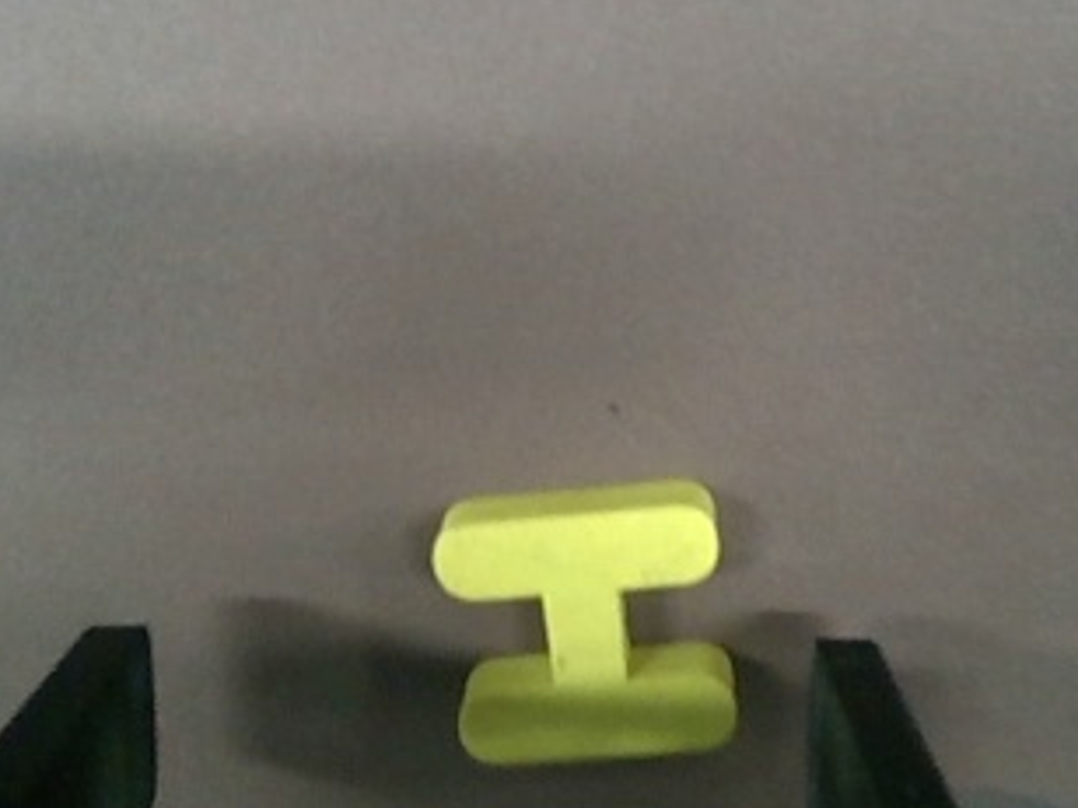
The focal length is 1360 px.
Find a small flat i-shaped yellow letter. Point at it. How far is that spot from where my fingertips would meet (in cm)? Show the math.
Where the fingertips would meet: pixel (482, 723), depth ≈ 16.4 cm
Small flat i-shaped yellow letter: pixel (582, 624), depth ≈ 15.1 cm
Ahead = object depth − fingertip depth = 15.1 − 16.4 = -1.3 cm
Right of the fingertips ≈ 1.2 cm
Down from the fingertips ≈ -1.6 cm
Straight-line distance = √(ahead² + right² + down²) = √((-1.3)² + 1.2² + (-1.6)²) = 2.4 cm
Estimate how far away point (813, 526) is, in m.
0.15
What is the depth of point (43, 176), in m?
0.15
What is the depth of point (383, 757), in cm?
16.4
